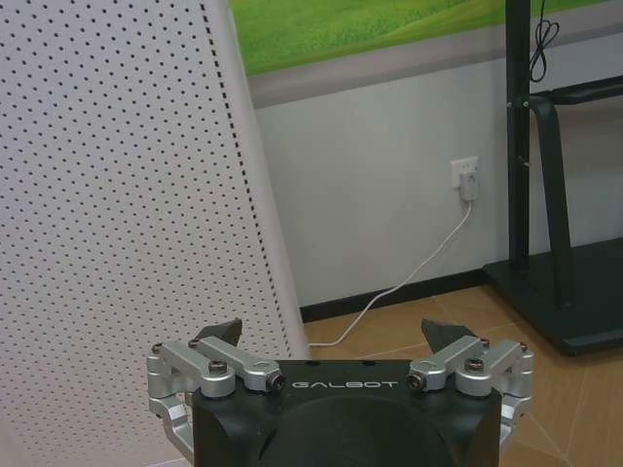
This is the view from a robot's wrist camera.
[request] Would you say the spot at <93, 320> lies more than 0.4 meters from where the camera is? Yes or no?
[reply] yes
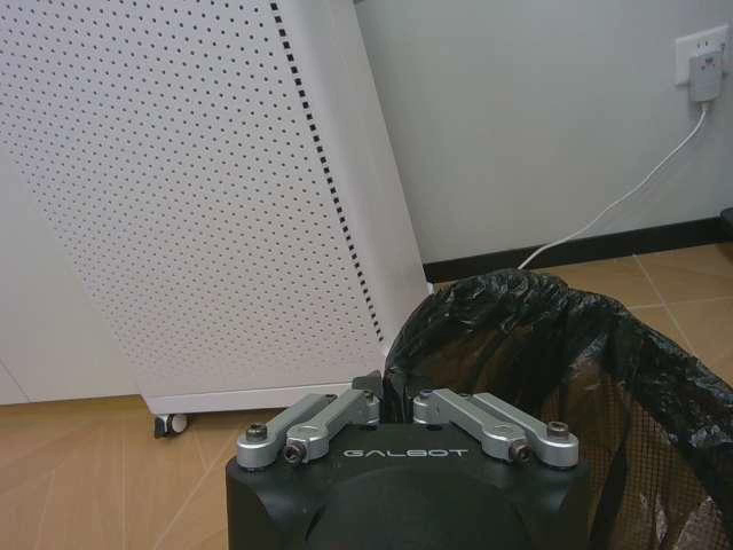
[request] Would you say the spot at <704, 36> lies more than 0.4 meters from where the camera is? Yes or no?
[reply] yes
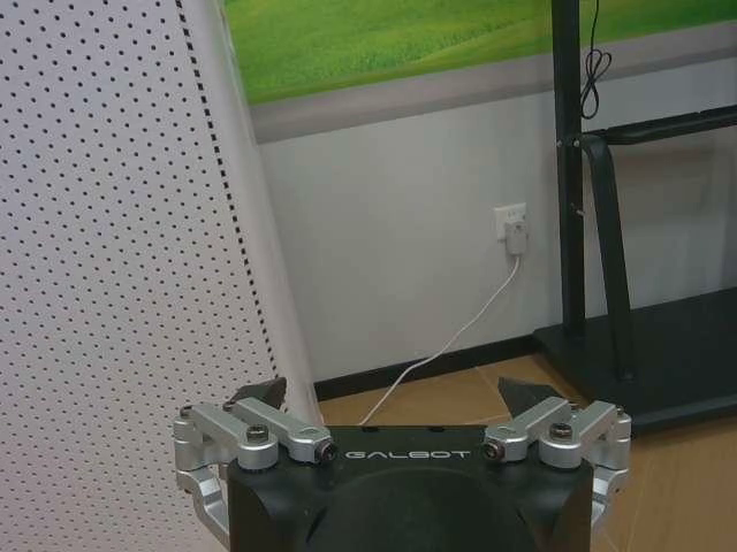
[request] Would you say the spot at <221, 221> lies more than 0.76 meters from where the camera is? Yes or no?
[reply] no
